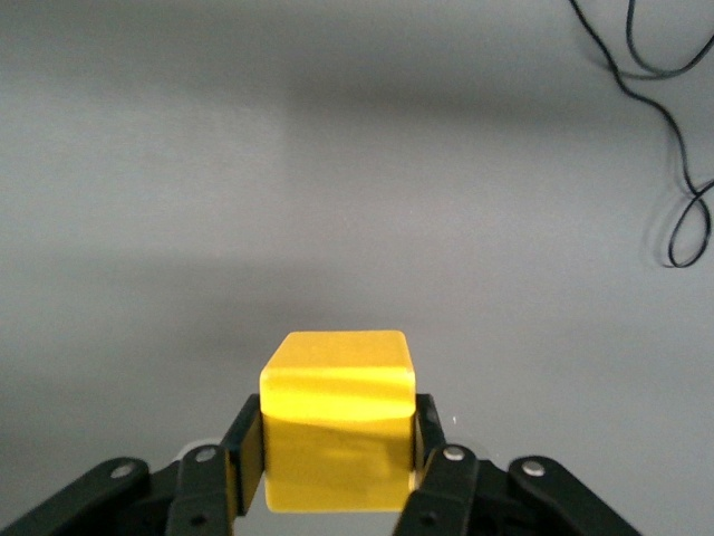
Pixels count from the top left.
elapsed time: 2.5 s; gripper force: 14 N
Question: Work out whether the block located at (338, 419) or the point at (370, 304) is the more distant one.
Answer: The point at (370, 304).

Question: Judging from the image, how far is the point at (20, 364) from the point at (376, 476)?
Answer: 51.0 centimetres.

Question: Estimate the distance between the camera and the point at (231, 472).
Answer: 12.1 centimetres.

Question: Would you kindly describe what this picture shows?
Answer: A black gripper holds a yellow block with slanted edges above a plain grey surface, with a black cable curling at the upper right.

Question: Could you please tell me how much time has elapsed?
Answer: 2.5 s

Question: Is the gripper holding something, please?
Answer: Yes, it is.

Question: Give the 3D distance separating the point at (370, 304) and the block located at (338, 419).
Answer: 31.5 centimetres.

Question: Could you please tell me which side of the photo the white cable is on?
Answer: The cable is black, on the right.

